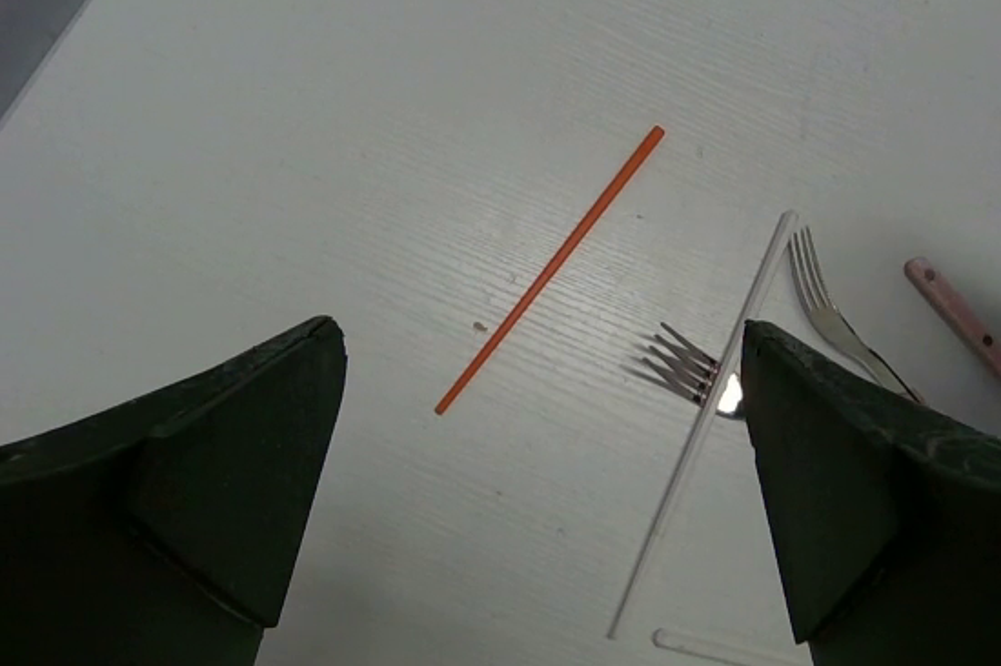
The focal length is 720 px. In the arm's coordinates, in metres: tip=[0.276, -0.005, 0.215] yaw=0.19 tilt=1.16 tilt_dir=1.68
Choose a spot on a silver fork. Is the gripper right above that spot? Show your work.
Silver fork: pixel (819, 306)
Spot straight below the gripper: (477, 401)
Error right in the picture ~ 0.180 m
Error up in the picture ~ 0.052 m
Picture right, in the arm's axes = (cos(yaw), sin(yaw)) = (cos(0.19), sin(0.19)) = (0.982, 0.189)
Picture up, in the arm's axes = (-sin(yaw), cos(yaw)) = (-0.189, 0.982)
Move = error right * picture right + error up * picture up = 0.180 * (0.982, 0.189) + 0.052 * (-0.189, 0.982) = (0.167, 0.085) m
New position = tip + move = (0.276, -0.005) + (0.167, 0.085) = (0.443, 0.080) m
Distance to move = sqrt(0.167**2 + 0.085**2) = 0.187 m
Lined up (within 0.02 m)? 0.187 >= 0.02, so no
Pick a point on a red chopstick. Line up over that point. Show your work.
Red chopstick: pixel (654, 139)
Spot straight below the gripper: (477, 401)
Error right in the picture ~ 0.089 m
Error up in the picture ~ 0.142 m
Picture right, in the arm's axes = (cos(yaw), sin(yaw)) = (cos(0.19), sin(0.19)) = (0.982, 0.189)
Picture up, in the arm's axes = (-sin(yaw), cos(yaw)) = (-0.189, 0.982)
Move = error right * picture right + error up * picture up = 0.089 * (0.982, 0.189) + 0.142 * (-0.189, 0.982) = (0.061, 0.156) m
New position = tip + move = (0.276, -0.005) + (0.061, 0.156) = (0.337, 0.151) m
Distance to move = sqrt(0.061**2 + 0.156**2) = 0.168 m
Lined up before moving (within 0.02 m)? 0.168 >= 0.02, so no
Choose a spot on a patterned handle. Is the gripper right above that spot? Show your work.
Patterned handle: pixel (929, 282)
Spot straight below the gripper: (477, 401)
Error right in the picture ~ 0.242 m
Error up in the picture ~ 0.067 m
Picture right, in the arm's axes = (cos(yaw), sin(yaw)) = (cos(0.19), sin(0.19)) = (0.982, 0.189)
Picture up, in the arm's axes = (-sin(yaw), cos(yaw)) = (-0.189, 0.982)
Move = error right * picture right + error up * picture up = 0.242 * (0.982, 0.189) + 0.067 * (-0.189, 0.982) = (0.225, 0.112) m
New position = tip + move = (0.276, -0.005) + (0.225, 0.112) = (0.501, 0.107) m
Distance to move = sqrt(0.225**2 + 0.112**2) = 0.251 m
Lined up (within 0.02 m)? 0.251 >= 0.02, so no
